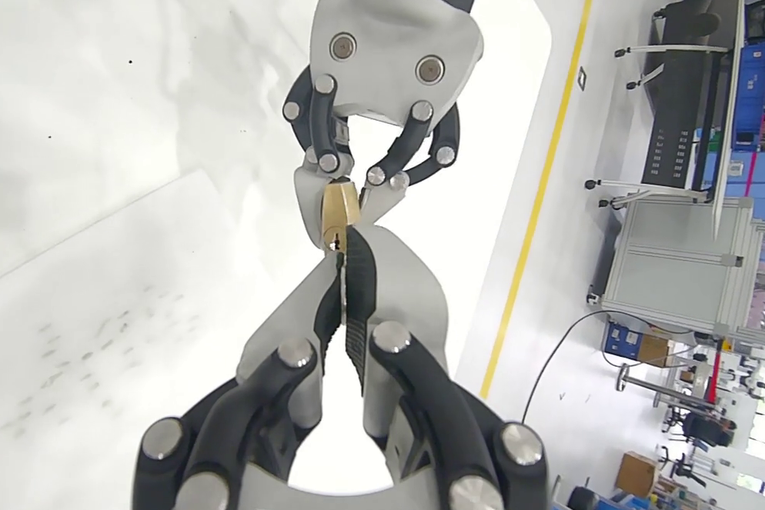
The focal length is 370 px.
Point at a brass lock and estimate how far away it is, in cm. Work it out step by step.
Position in the image: (339, 211)
Edges: (321, 216), (359, 216)
Span in pixels = 359 − 321 = 38 px
Physical span ≈ 2.0 cm
Distance from the camera = focal length × physical span ÷ span in pixels = 370 × 2.0 ÷ 38 = 19.5 cm
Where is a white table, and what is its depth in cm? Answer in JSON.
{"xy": [62, 57], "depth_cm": 22.8}
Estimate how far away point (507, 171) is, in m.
0.542
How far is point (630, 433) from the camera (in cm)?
436.7
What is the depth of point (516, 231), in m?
2.014
